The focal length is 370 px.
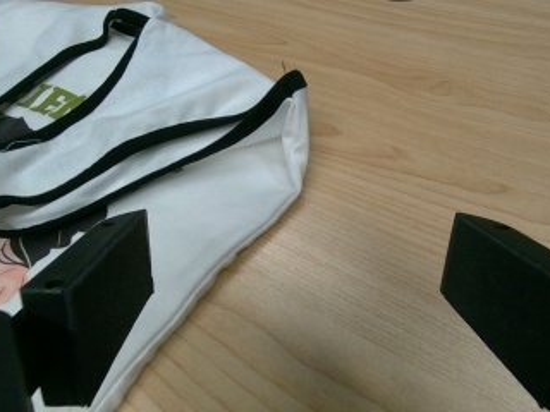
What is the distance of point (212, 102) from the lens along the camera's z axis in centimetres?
21.2

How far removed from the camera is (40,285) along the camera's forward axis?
2.49 inches

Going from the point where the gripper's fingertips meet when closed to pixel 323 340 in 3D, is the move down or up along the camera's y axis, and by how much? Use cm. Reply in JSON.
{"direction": "down", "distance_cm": 4.5}

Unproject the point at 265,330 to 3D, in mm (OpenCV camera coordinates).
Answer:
(-4, 49, 145)

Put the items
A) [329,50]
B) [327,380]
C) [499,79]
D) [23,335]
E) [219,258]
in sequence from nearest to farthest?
[23,335], [327,380], [219,258], [499,79], [329,50]

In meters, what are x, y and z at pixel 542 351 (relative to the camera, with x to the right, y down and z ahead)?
(0.050, 0.027, 0.071)

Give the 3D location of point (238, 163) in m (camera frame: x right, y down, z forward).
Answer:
(-0.019, -0.021, 0.189)

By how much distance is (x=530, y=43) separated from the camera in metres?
0.233

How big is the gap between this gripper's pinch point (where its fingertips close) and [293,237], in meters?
0.056

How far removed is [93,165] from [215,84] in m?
0.082

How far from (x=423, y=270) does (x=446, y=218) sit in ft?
0.094

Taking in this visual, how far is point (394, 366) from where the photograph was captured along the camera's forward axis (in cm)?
13.5

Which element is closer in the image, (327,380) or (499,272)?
(499,272)

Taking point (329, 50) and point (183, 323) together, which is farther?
point (329, 50)

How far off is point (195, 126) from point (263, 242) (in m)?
0.078

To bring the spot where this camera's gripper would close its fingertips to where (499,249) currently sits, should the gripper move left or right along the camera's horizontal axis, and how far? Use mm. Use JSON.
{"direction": "right", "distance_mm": 43}

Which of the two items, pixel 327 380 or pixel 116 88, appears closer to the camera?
pixel 327 380

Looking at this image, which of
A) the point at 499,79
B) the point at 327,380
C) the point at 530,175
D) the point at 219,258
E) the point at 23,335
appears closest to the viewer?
the point at 23,335

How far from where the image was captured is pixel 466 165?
18.4cm

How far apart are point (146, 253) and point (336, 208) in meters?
0.101

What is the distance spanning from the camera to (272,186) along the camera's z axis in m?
0.177

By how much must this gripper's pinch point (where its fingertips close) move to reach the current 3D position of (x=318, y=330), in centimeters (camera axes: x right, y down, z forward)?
(1.2, 4.2, 3.1)

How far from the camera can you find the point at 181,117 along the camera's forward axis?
8.03 inches

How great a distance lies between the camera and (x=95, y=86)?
0.780 feet

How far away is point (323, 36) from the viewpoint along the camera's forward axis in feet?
0.836

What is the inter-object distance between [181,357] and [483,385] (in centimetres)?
10.8

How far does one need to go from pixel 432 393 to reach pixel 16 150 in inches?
8.84
